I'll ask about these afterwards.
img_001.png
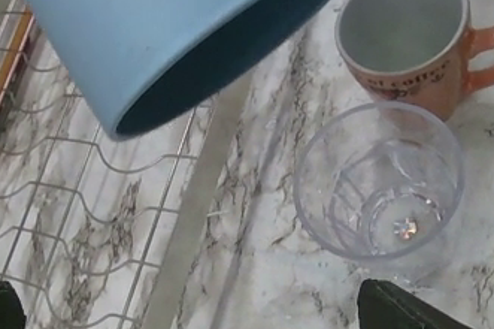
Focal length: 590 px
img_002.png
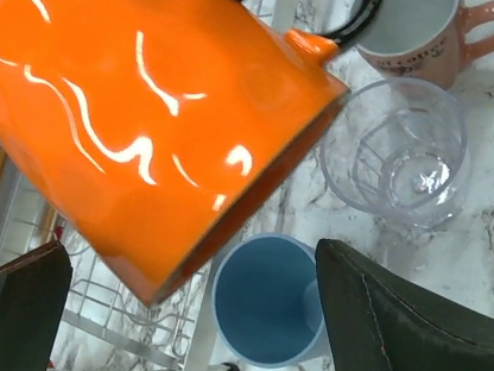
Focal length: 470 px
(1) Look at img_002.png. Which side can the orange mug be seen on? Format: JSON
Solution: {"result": "left"}
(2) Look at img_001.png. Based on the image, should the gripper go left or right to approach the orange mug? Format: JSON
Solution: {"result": "right"}
